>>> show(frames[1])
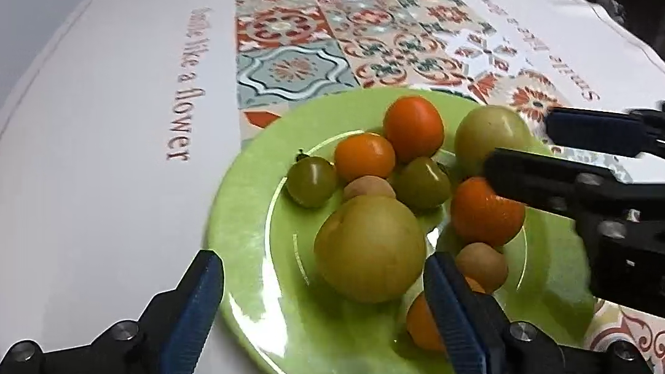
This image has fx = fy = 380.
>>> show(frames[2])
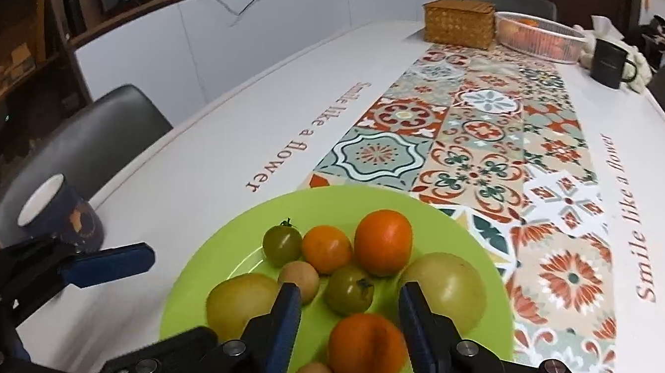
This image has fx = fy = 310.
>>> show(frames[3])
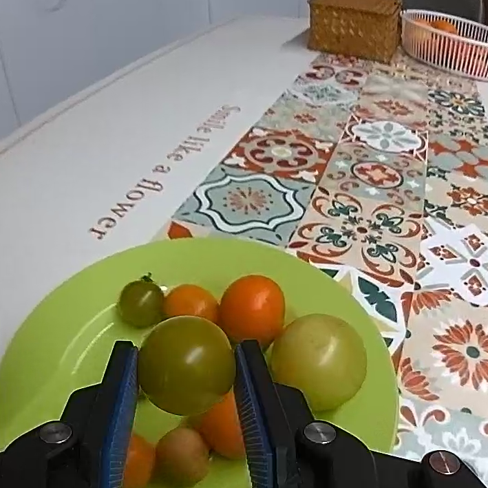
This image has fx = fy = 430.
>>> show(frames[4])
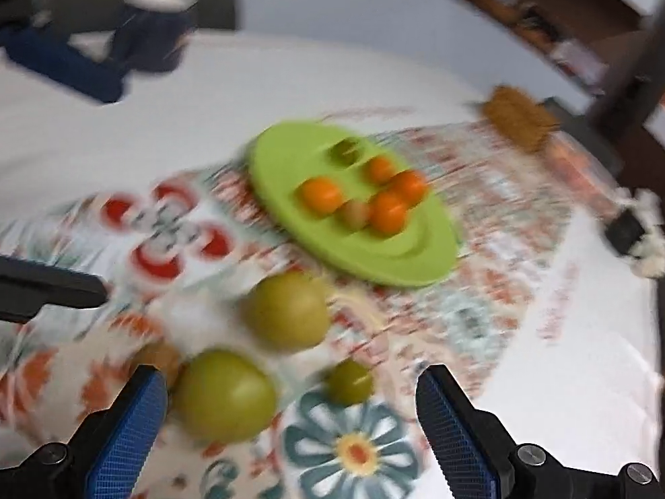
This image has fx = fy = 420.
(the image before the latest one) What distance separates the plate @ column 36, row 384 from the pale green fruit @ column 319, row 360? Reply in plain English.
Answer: That's roughly 154 mm.
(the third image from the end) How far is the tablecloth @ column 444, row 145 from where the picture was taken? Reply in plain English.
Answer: Around 310 mm.
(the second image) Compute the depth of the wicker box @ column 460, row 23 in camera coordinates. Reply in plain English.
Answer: About 567 mm from the camera.
